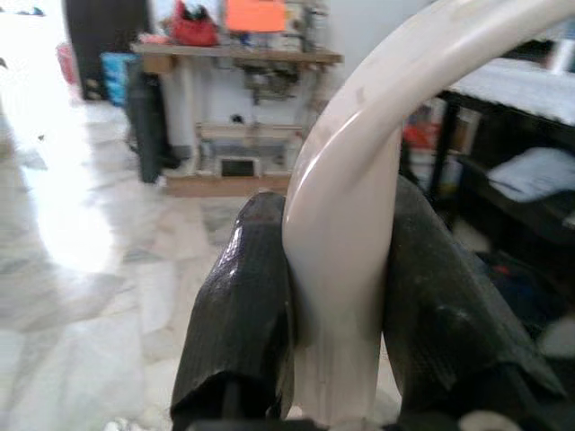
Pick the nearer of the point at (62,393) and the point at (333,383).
The point at (333,383).

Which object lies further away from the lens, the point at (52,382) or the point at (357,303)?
The point at (52,382).

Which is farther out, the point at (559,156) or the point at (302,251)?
The point at (559,156).

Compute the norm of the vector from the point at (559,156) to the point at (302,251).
121.3 centimeters.

